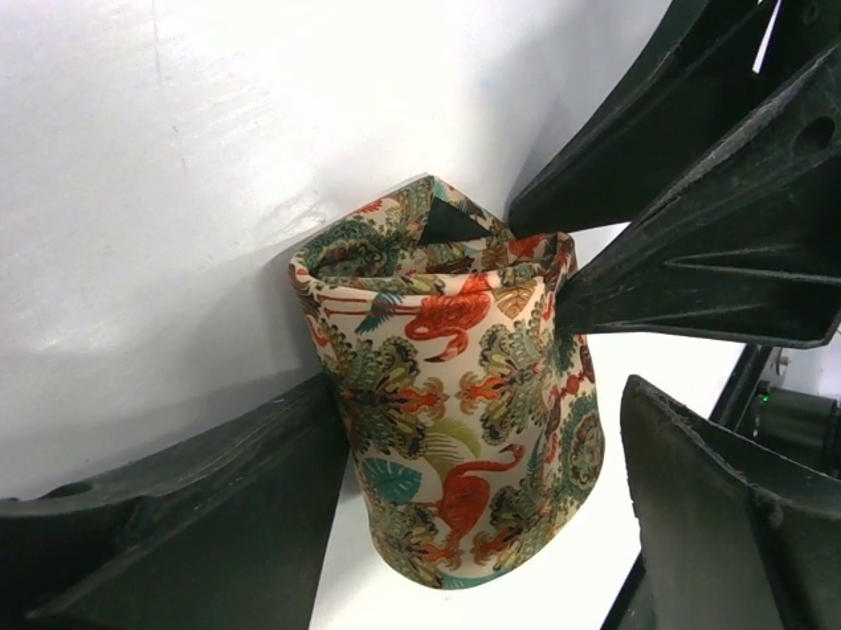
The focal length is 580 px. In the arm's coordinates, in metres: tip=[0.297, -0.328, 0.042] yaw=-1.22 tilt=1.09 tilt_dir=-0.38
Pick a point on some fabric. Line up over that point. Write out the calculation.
Fabric: at (462, 381)
Where the gripper would land: (482, 382)
Error right in the picture ≈ -0.026 m
Error up in the picture ≈ 0.008 m
Picture right, in the arm's axes = (cos(yaw), sin(yaw)) = (cos(-1.22), sin(-1.22)) = (0.344, -0.939)
Picture up, in the arm's axes = (-sin(yaw), cos(yaw)) = (0.939, 0.344)
Move = error right × picture right + error up × picture up = -0.026 × (0.344, -0.939) + 0.008 × (0.939, 0.344) = (-0.001, 0.027) m
New position = tip + move = (0.297, -0.328) + (-0.001, 0.027) = (0.296, -0.301) m
Length of the move = √((-0.001)² + 0.027²) = 0.027 m
Lined up before moving (within 0.02 m)? 0.027 ≥ 0.02, so no
